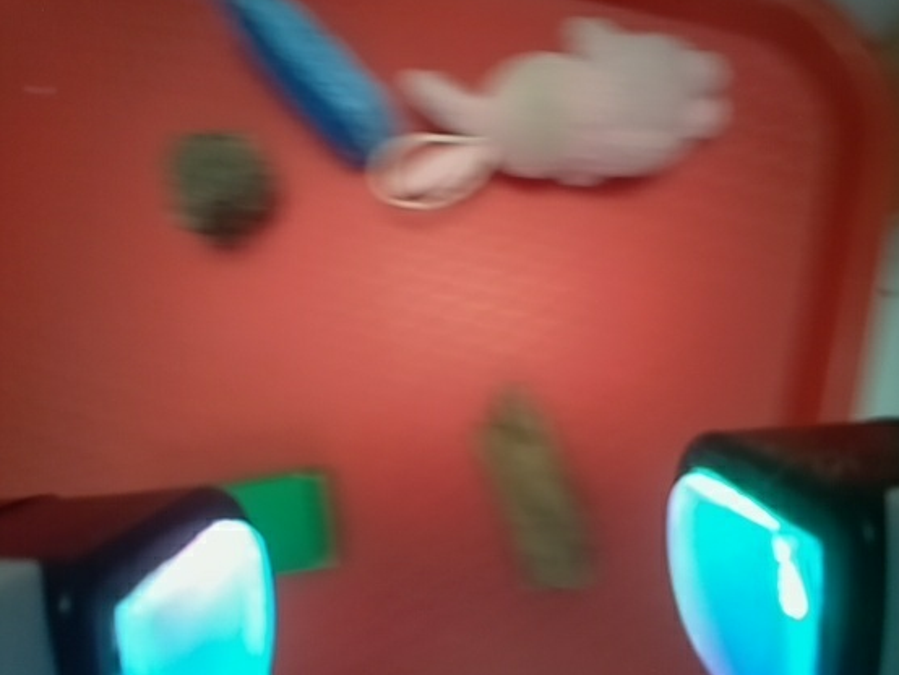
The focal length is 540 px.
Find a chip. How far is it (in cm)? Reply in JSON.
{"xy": [539, 487], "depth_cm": 17.0}
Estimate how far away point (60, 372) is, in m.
0.177
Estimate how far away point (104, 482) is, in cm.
17.3
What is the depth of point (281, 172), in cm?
18.6
